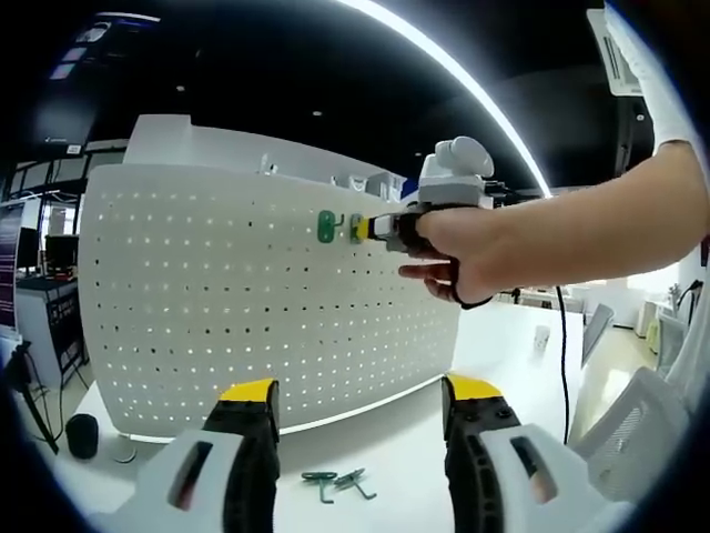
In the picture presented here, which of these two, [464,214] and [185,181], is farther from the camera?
[185,181]

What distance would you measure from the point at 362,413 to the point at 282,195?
0.379 m

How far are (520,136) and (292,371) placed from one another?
3.151m

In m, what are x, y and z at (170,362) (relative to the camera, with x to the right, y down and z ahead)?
(-0.227, 0.111, 0.199)

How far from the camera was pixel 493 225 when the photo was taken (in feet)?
0.503

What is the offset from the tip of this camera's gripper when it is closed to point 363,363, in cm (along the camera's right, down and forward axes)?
(1.1, 10.4, 24.5)

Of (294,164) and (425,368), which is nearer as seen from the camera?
(425,368)

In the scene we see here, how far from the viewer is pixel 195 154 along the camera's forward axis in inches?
77.22

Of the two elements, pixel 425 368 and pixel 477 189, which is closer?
pixel 477 189

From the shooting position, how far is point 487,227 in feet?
0.518

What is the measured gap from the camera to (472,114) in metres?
2.101

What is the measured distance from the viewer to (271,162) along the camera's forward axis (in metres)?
2.528

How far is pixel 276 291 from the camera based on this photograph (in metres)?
0.280

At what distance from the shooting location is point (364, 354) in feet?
1.209

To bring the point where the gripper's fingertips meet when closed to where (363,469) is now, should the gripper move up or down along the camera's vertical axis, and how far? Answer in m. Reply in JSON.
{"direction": "down", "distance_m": 0.196}

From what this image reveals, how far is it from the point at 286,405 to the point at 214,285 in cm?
19.9

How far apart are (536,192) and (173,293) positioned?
18.127 feet

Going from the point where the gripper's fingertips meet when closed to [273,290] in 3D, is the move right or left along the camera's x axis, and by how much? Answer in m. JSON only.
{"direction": "left", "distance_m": 0.102}

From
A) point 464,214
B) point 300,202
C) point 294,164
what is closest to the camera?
point 464,214

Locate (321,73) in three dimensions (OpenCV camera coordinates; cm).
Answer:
(-35.6, -188.6, 164.2)

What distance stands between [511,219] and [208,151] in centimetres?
297.8

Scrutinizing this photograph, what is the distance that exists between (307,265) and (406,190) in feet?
13.095

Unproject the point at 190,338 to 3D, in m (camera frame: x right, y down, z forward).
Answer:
(-0.199, 0.079, 0.217)

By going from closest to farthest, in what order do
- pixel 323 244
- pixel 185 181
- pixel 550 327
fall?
1. pixel 185 181
2. pixel 323 244
3. pixel 550 327

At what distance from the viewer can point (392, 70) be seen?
1.611 meters

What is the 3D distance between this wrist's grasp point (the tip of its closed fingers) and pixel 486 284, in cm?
11.9

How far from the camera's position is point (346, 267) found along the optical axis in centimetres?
33.7
